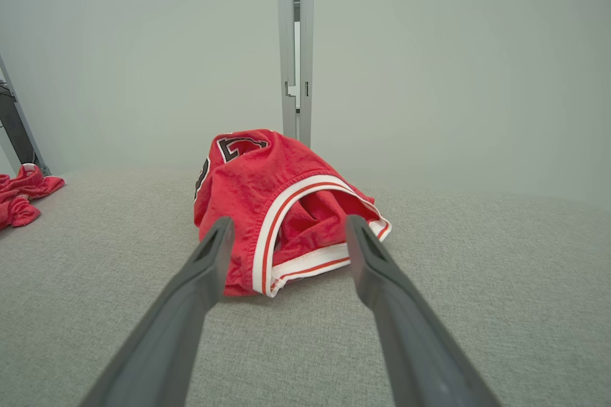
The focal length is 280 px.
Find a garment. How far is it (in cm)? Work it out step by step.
Position in the image: (268, 184)
Edges: (250, 131), (314, 275)
Size in the image = sqrt((314 - 250)^2 + (275 - 131)^2) = 158 px
Actual size ≈ 15.7 cm
Depth = focal length * actual size / size in the image = 280 * 15.7 / 158 = 27.8 cm
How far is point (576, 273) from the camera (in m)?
0.269
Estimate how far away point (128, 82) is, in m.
0.834
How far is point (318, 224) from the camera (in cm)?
25.6
